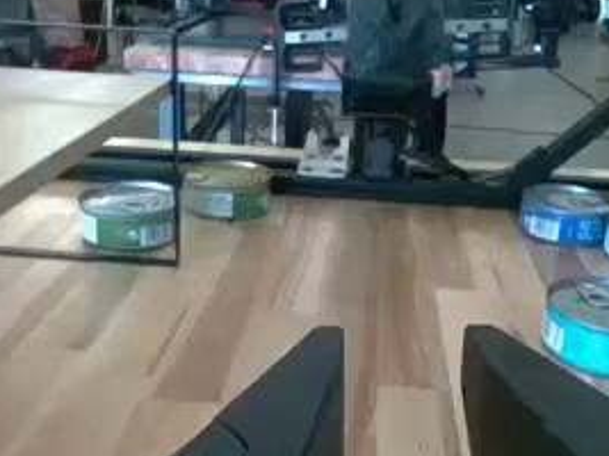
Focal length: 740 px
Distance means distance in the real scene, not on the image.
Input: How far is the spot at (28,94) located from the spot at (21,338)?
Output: around 15.3 centimetres
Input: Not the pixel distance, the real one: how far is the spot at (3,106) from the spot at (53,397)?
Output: around 16.9 centimetres
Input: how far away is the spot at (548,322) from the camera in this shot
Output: around 47.7 centimetres
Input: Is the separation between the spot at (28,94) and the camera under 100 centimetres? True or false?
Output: true
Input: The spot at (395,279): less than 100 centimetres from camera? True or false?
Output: true
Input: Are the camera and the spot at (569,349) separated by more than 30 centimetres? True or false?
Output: true
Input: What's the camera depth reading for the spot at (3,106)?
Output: around 43.4 centimetres
